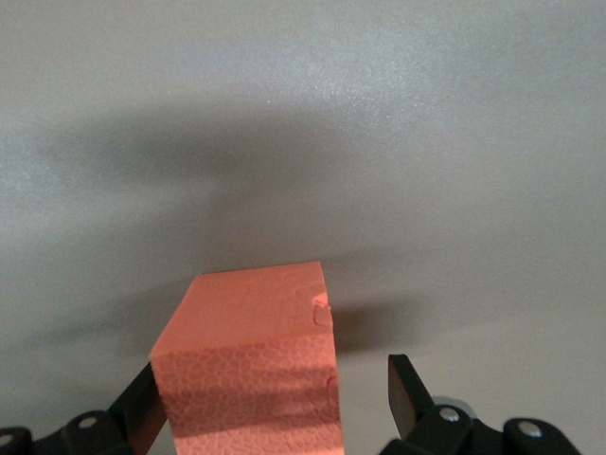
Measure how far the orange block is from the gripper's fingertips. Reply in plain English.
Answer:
From the fingertips, the distance to the orange block comes to 5.5 centimeters.
